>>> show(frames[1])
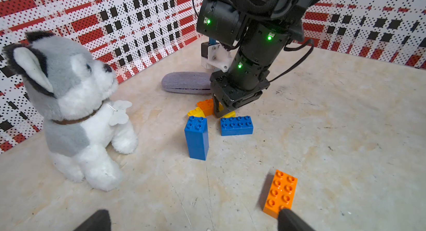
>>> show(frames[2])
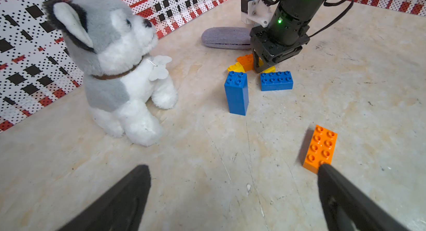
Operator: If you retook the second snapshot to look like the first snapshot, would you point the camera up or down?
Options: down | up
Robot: up
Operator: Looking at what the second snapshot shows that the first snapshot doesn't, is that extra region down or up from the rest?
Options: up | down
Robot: down
